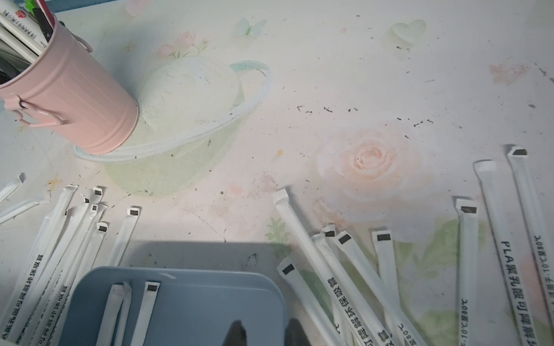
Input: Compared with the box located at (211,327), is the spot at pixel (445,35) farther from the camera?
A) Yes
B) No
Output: A
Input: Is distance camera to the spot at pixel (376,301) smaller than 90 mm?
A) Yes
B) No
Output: B
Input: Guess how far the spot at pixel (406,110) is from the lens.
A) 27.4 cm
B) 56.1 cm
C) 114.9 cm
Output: A
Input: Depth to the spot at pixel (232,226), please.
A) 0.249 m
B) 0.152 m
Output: A
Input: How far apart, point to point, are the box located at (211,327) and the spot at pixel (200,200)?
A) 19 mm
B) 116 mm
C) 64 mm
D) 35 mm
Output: B
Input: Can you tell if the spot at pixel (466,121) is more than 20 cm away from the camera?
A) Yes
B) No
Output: A
